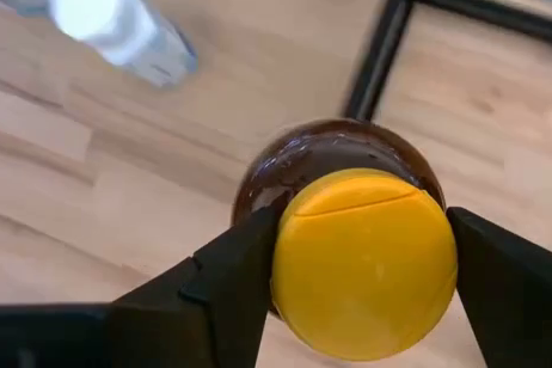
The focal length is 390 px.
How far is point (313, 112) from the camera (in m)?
0.275
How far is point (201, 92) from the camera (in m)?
0.284
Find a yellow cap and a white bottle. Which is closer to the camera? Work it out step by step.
Yellow cap: at (365, 278), depth ≈ 9.2 cm
White bottle: at (102, 14), depth ≈ 20.6 cm
Comparison: 9.2 < 20.6
Answer: yellow cap
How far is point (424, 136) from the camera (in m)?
0.409
